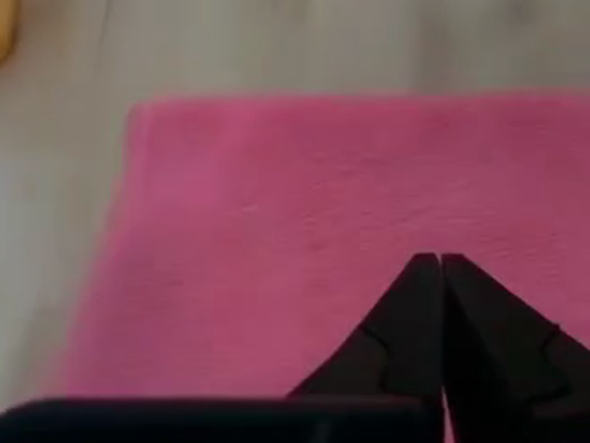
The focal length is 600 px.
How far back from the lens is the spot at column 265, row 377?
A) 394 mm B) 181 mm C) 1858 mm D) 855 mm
B)
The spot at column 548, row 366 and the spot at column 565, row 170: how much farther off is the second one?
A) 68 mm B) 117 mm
B)
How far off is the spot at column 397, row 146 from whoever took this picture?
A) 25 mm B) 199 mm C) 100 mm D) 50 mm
B)
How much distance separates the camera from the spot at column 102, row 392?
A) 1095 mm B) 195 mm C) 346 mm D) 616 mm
B)
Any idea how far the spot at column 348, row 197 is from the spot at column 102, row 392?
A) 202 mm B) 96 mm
B)
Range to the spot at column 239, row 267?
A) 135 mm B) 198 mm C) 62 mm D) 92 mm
B)
